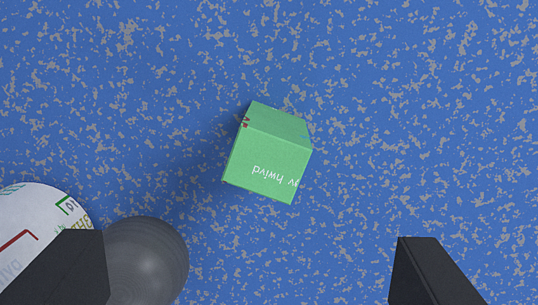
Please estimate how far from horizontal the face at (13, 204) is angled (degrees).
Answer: 90 degrees
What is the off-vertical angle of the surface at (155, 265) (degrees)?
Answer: 42 degrees
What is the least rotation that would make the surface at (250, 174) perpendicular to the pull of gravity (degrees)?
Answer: 0 degrees
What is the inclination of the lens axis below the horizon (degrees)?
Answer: 74 degrees
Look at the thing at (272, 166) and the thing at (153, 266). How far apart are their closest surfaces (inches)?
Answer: 2.3 inches
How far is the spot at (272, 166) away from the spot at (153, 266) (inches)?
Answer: 3.5 inches
